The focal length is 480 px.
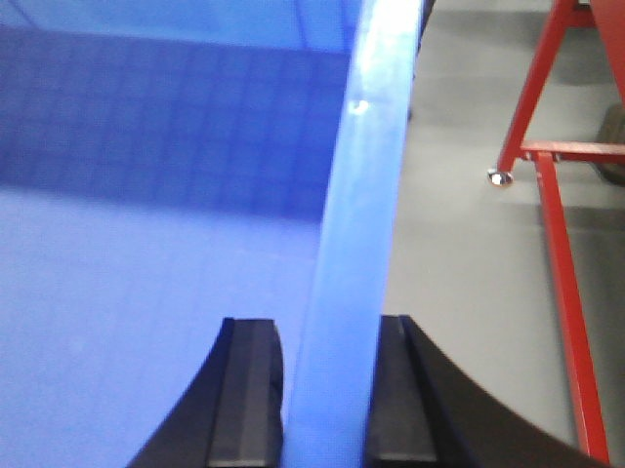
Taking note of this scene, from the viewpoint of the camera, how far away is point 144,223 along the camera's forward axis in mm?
280

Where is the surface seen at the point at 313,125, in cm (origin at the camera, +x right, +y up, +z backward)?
(0.1, 5.5, -28.8)

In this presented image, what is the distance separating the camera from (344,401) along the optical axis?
0.089m

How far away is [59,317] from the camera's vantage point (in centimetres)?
26.4

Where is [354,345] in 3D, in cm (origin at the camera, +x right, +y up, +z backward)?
(0.9, -2.6, -9.7)

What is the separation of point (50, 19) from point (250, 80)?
0.138 m

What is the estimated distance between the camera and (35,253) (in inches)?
11.30

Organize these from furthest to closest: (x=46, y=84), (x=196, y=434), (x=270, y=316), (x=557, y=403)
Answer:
(x=557, y=403) > (x=46, y=84) > (x=270, y=316) > (x=196, y=434)

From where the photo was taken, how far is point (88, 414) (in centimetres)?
24.8

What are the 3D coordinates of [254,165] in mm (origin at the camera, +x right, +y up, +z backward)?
(-34, 31, -286)

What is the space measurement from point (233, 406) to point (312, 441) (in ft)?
0.057

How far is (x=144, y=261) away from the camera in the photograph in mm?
274

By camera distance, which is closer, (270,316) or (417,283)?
(270,316)

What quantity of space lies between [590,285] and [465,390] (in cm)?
116.9

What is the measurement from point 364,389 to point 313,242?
0.183m

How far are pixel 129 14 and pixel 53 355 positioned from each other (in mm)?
203

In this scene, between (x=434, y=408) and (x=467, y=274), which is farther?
(x=467, y=274)

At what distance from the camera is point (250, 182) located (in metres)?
0.286

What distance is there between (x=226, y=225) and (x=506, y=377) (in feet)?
3.258

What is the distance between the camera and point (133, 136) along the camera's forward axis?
300 mm

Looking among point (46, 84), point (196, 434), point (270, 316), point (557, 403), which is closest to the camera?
point (196, 434)

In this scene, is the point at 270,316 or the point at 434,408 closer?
the point at 434,408

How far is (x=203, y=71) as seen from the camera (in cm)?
30.1
